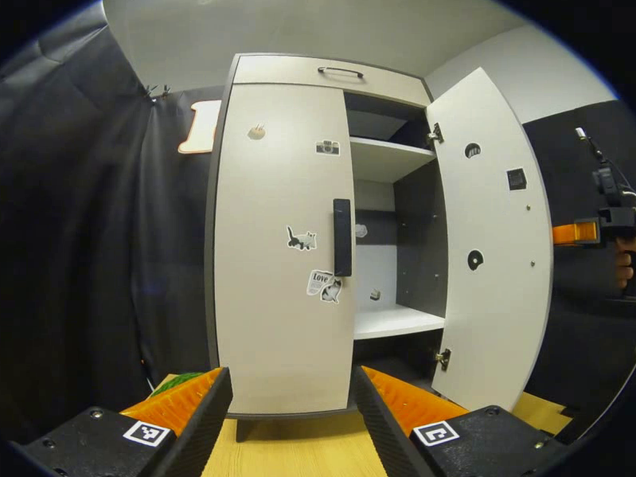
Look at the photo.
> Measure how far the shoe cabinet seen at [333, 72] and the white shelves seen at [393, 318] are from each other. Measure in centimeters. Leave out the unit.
70.8
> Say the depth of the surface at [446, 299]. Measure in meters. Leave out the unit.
0.517
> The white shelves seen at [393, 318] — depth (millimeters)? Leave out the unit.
582
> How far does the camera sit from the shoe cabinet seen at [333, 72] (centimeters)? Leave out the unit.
50.2
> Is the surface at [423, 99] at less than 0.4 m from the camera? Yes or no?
no
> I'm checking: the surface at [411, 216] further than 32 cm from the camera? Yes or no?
yes
